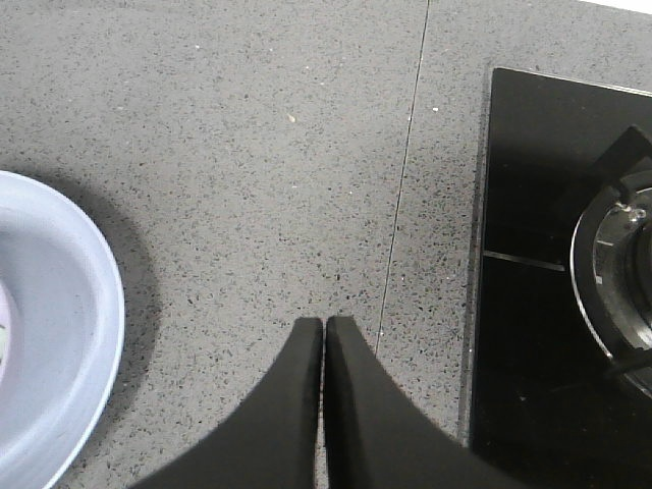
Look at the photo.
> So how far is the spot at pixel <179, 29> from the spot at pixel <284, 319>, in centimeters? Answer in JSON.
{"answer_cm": 26.9}
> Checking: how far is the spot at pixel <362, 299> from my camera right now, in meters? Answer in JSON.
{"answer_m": 0.331}
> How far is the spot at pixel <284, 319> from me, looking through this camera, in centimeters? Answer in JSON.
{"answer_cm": 32.2}
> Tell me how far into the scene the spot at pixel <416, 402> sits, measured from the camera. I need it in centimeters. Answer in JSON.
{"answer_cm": 30.5}
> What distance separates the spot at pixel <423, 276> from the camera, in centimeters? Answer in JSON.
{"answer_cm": 34.1}
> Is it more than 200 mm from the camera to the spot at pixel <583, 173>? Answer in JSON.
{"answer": true}
